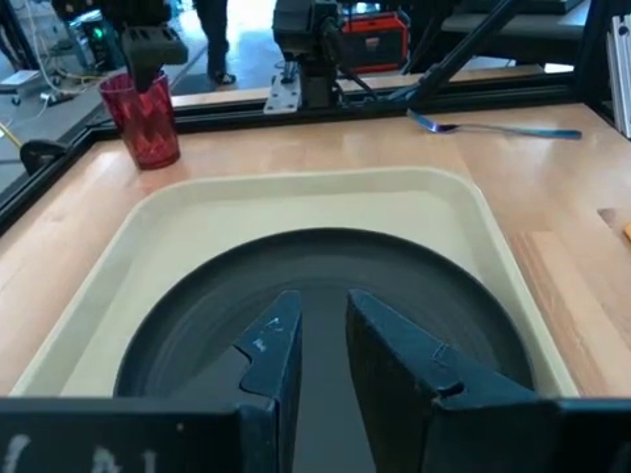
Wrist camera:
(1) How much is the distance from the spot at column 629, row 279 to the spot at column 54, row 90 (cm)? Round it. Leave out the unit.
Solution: 459
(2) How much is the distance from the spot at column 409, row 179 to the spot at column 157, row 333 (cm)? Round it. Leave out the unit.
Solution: 30
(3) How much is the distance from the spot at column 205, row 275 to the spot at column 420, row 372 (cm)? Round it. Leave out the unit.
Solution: 29
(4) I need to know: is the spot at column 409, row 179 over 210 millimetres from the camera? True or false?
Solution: true
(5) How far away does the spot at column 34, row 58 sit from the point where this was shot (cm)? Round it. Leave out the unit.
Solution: 408
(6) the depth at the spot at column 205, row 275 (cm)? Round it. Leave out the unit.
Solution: 34
